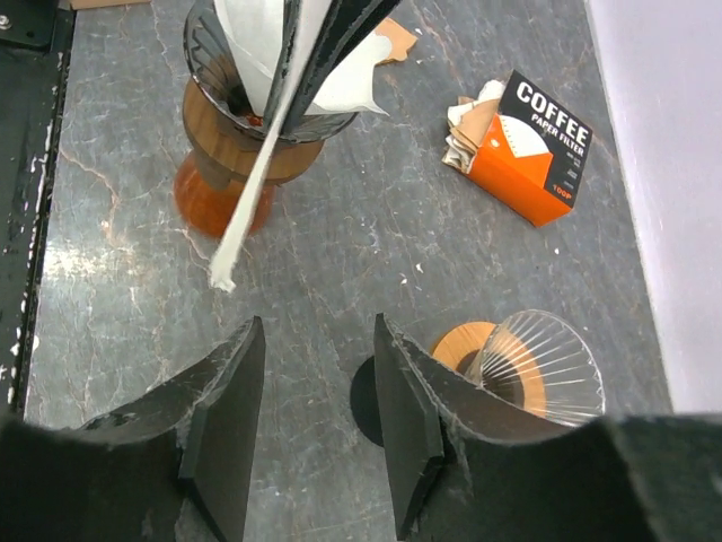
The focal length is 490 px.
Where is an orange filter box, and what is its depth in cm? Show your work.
Pixel: (530, 157)
Edges: (479, 114), (578, 188)
Size in pixels = √((578 - 479)² + (188 - 114)²) = 124 px
True size ≈ 14.2 cm
Distance from the camera = focal length · true size / size in pixels = 490 · 14.2 / 124 = 56.1 cm
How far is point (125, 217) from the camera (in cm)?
42.2
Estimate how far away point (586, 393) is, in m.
0.31
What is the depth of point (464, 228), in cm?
55.4
